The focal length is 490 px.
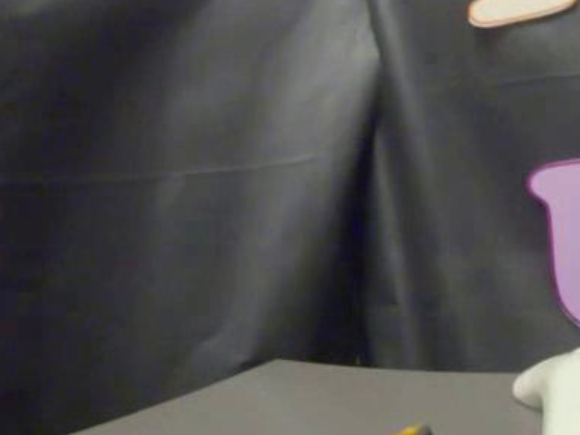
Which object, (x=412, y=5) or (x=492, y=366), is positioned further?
(x=412, y=5)

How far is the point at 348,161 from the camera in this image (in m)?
0.636

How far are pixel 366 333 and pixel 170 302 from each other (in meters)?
0.284

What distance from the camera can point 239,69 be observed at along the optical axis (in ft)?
2.021

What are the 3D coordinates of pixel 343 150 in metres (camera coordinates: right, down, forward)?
(0.068, -0.097, 0.634)

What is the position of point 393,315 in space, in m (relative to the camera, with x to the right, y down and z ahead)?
(0.134, 0.150, 0.641)

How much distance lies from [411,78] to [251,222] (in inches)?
13.17

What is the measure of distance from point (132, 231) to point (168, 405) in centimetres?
20.7

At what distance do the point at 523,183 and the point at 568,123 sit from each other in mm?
114

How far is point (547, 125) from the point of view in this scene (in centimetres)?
58.1

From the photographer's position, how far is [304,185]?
0.611m

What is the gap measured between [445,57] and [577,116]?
0.223 m

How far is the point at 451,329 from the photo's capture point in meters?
0.656

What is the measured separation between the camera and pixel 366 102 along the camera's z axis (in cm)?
65.8

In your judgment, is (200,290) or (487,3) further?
(487,3)

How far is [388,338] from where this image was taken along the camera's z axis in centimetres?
64.4

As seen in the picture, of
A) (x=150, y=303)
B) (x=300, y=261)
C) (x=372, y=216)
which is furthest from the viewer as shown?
(x=372, y=216)

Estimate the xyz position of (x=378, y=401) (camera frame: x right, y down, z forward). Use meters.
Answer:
(0.063, 0.177, 0.391)

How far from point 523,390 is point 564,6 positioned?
1.947ft

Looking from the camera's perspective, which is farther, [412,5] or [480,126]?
[412,5]

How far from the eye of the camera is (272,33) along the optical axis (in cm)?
64.6

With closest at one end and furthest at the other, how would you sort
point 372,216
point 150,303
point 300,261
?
point 150,303 < point 300,261 < point 372,216

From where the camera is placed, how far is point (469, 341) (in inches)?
25.54
